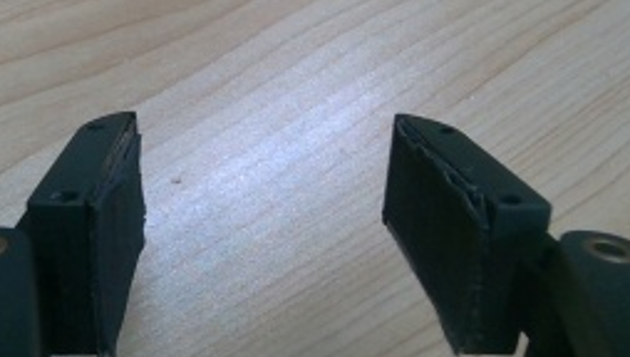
Given pixel column 311, row 159 and pixel column 586, row 125, return the one closer to the camera.
Pixel column 311, row 159

How much distance lies between pixel column 412, row 125 and pixel column 174, row 167, point to point?
Around 6.4 cm

Is pixel column 75, row 102 farther from the camera than pixel column 412, row 125, or is it the other way around?
Pixel column 75, row 102

Report the depth value at pixel column 378, row 182.
Around 15.4 cm

I want to know how far pixel column 400, row 328 is from the camera.
Around 13.8 cm

In this picture, how far from the camera is pixel column 174, row 167?
Around 13.8 cm

